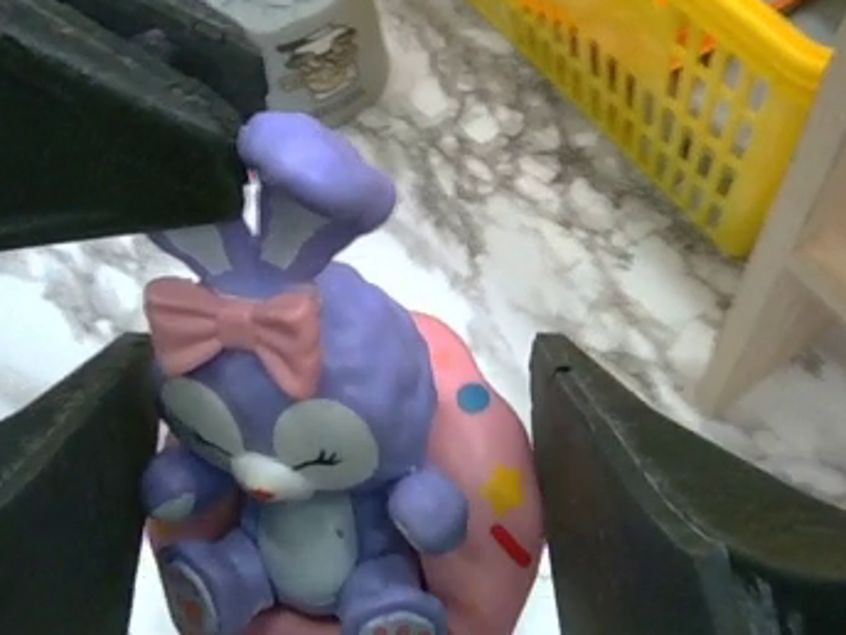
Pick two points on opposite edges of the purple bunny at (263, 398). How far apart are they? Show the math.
Physical span ≈ 3.3 cm
Edge pixels: (161, 398), (436, 398)
Apparent span = 436 − 161 = 275 px
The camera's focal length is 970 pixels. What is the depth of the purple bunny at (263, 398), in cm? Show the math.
Distance from the camera = focal length × physical span ÷ apparent span = 970 × 3.3 ÷ 275 = 11.6 cm
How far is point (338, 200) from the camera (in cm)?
9.7
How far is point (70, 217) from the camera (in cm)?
10.1
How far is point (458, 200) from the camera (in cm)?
62.0
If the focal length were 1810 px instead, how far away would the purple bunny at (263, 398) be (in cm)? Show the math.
Distance from the camera = focal length × physical span ÷ apparent span = 1810 × 3.3 ÷ 275 = 21.7 cm
